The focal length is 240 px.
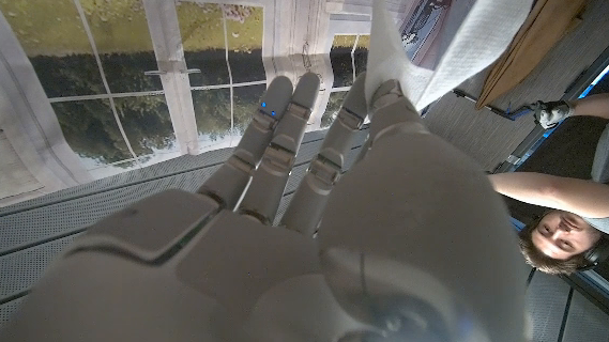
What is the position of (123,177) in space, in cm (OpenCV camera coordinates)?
(-101.3, 3.6, 134.3)

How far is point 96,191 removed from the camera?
1242mm

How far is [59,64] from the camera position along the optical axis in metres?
0.347

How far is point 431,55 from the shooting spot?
837 mm

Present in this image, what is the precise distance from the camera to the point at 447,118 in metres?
1.879

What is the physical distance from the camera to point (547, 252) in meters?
1.013

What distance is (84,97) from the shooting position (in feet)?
1.222

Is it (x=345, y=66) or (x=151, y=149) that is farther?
(x=345, y=66)

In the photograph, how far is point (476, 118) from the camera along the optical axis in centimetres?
172.4

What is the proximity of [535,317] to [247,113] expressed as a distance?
182.3cm

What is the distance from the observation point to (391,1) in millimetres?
600

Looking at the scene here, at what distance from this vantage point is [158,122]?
0.435m

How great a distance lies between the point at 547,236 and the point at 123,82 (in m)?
1.525

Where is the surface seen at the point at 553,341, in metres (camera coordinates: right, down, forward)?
(1.304, 0.824, 1.236)

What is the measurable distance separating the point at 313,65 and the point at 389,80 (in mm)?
489

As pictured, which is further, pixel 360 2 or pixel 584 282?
pixel 584 282

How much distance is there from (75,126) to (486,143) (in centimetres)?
214.7

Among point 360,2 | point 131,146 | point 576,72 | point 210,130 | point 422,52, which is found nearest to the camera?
point 131,146

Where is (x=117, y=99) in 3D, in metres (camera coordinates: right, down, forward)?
(-0.305, -0.107, 0.390)

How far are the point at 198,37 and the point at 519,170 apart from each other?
80.46 inches

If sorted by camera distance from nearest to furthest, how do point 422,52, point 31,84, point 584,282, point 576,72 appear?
point 31,84, point 422,52, point 576,72, point 584,282

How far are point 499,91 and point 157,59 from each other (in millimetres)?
1921
